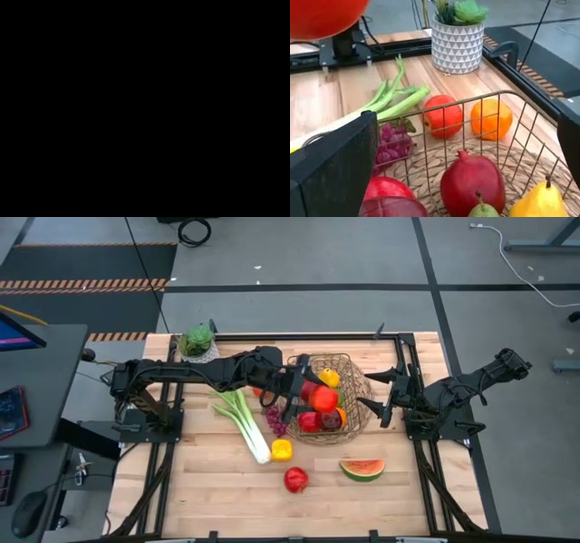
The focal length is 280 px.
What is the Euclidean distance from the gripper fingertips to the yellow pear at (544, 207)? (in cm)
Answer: 23.7 centimetres
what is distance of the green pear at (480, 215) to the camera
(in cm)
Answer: 26.9 centimetres
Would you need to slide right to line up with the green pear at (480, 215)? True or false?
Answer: true
